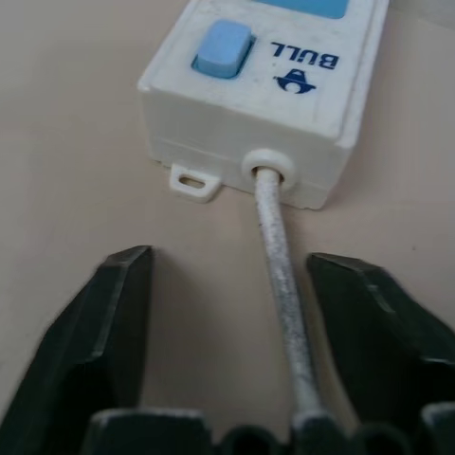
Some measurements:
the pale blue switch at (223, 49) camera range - 10 centimeters
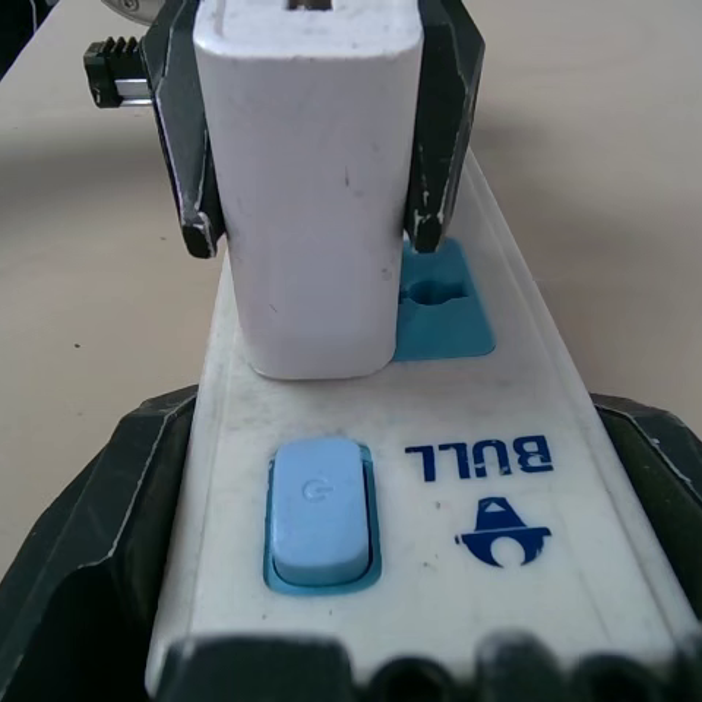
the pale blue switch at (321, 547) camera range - 6 centimeters
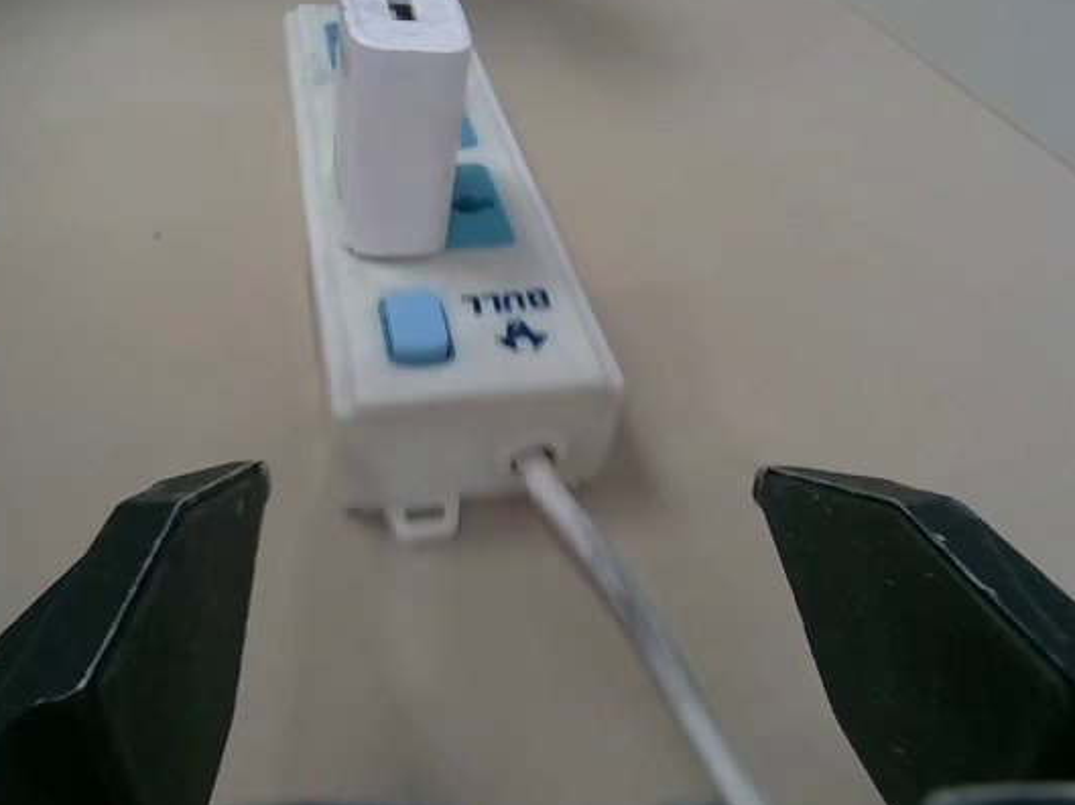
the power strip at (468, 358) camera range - 16 centimeters
